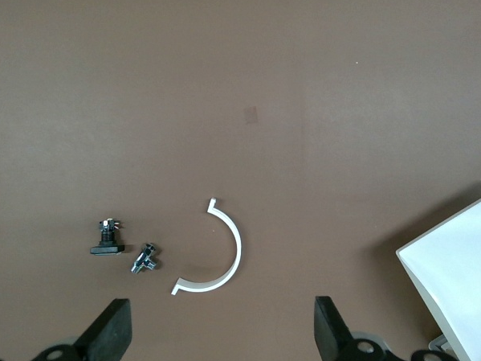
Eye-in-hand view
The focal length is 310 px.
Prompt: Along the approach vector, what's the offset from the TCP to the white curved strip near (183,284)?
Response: 40.5 centimeters

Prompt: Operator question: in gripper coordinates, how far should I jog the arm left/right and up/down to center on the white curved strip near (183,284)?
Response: left by 10.4 centimeters and down by 15.6 centimeters

